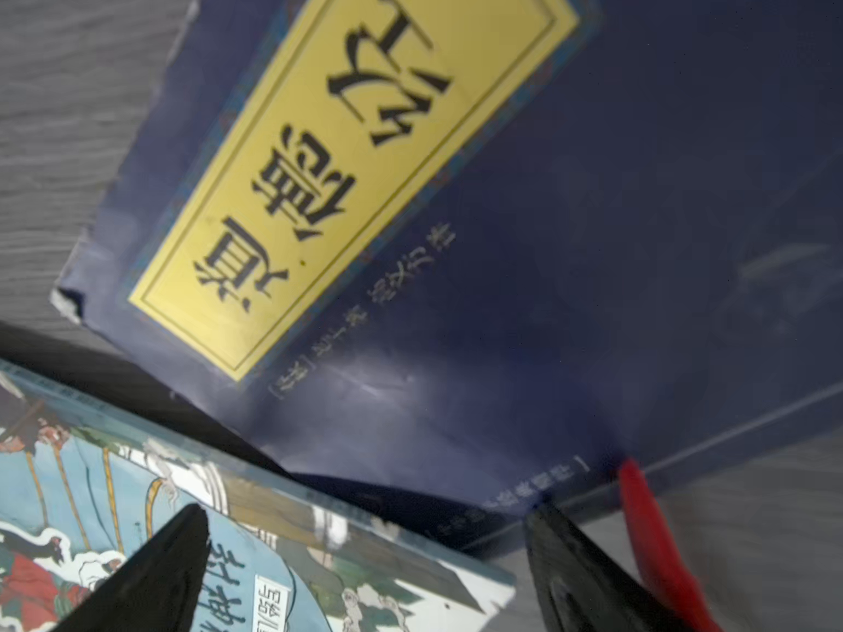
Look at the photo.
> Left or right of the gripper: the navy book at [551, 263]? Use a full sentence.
For alignment with the navy book, the direction of travel is right.
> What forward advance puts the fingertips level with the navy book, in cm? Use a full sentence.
The remaining forward travel before the fingers are even with the navy book is 0.8 centimeters.
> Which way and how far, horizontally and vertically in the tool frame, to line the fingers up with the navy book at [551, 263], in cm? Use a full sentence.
The in-plane displacement from the gripper axis to the navy book at [551, 263] amounts to 2.9 centimeters right and 6.3 centimeters up.
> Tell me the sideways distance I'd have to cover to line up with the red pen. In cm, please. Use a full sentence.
Seen from the wrist camera, the red pen is offset from the fingertips by 5.3 centimeters right.
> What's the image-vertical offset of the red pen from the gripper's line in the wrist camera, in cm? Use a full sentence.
For the arm to point straight at the red pen, its up/down shift in the gripper's own frame is 1.4 centimeters up.
